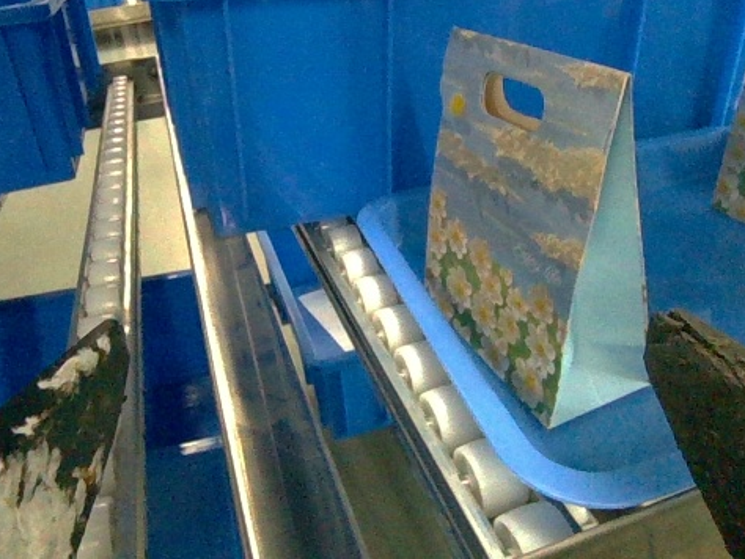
1. how far till the fingertips are even with the flower gift bag at (533, 228)
(Unit: mm)
~143 mm.
2. How far should the hand move laterally to line up with the flower gift bag at (533, 228), in mm?
74 mm to the right.
